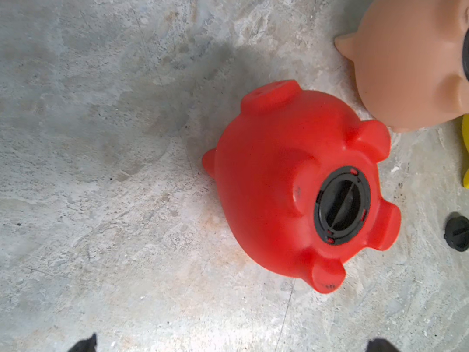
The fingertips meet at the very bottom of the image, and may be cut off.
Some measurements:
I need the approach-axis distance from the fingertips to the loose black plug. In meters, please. 0.212
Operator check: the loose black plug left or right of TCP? right
